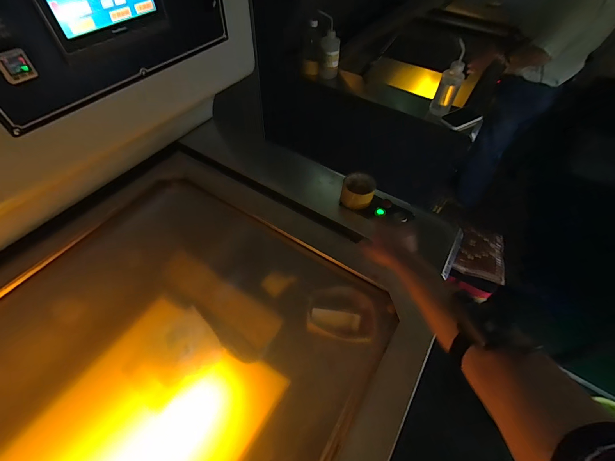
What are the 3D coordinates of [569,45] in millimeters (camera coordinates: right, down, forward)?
(1054, -744, 1153)

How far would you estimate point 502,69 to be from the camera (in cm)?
138.7

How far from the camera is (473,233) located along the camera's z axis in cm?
145.2

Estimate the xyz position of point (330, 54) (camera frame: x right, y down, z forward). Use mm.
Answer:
(91, -698, 1139)

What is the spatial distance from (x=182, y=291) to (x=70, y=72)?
0.673 meters

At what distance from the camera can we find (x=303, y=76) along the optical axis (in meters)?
1.230

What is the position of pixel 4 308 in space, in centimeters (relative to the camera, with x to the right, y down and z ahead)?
(-70.8, 18.3, 67.0)

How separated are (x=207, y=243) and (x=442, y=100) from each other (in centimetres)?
96.8

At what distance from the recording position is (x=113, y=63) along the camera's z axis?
18.46 inches

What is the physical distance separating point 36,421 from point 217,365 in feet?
1.422

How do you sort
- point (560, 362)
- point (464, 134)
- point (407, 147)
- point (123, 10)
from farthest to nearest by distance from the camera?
point (560, 362)
point (407, 147)
point (464, 134)
point (123, 10)

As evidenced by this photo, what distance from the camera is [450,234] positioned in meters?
0.719

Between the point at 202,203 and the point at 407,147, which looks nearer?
the point at 202,203

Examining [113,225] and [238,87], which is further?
[238,87]

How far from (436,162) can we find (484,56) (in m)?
0.674

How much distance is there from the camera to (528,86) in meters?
1.355

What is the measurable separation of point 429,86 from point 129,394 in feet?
6.872

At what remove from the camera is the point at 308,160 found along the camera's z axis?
1470 millimetres

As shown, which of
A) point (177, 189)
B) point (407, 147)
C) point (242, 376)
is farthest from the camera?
point (407, 147)

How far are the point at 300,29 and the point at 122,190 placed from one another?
2.863 feet

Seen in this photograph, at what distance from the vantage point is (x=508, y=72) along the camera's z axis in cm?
136.2

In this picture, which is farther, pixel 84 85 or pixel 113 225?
pixel 113 225

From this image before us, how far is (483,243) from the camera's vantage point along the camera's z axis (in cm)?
138.4
